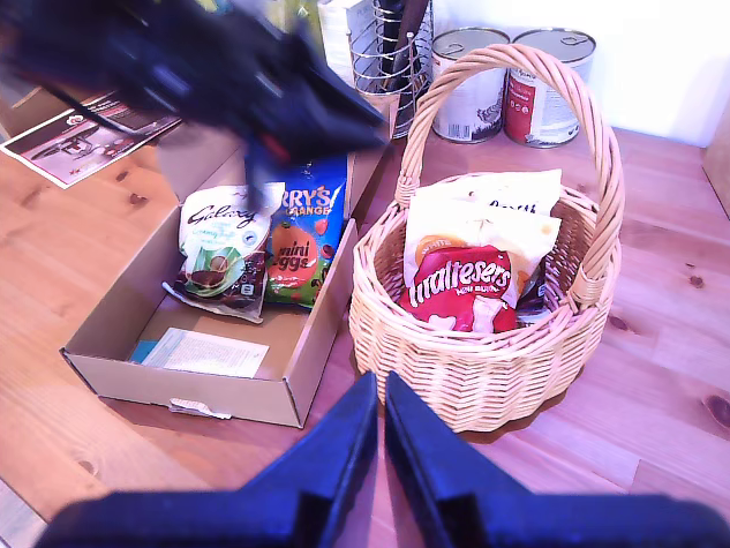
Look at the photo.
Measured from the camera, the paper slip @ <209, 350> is 50 cm away.
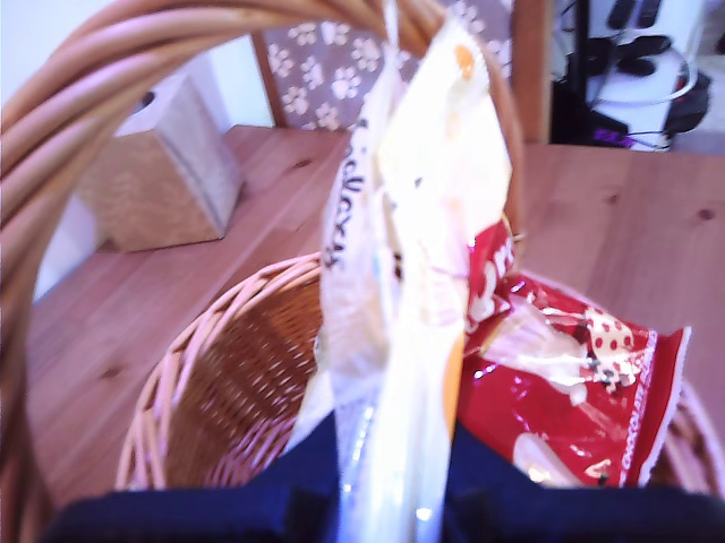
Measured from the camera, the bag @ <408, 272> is 9 cm away.
